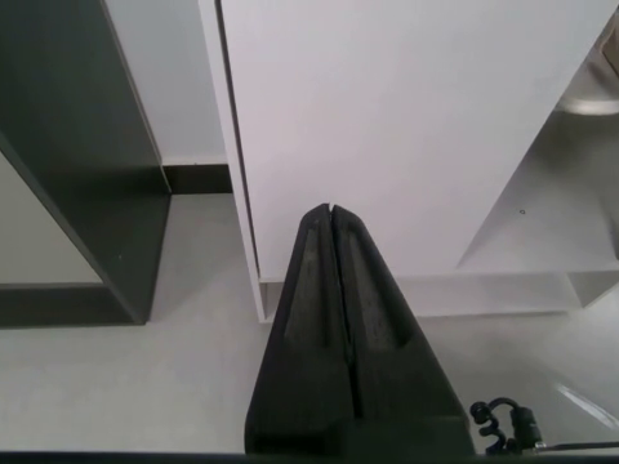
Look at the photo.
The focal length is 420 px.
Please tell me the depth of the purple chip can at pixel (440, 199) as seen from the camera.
not visible

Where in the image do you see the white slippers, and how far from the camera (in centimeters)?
no white slippers in view

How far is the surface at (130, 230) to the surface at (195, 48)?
about 24.6 centimetres

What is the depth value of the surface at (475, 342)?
about 60.2 centimetres

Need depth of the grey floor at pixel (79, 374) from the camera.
about 55.0 centimetres

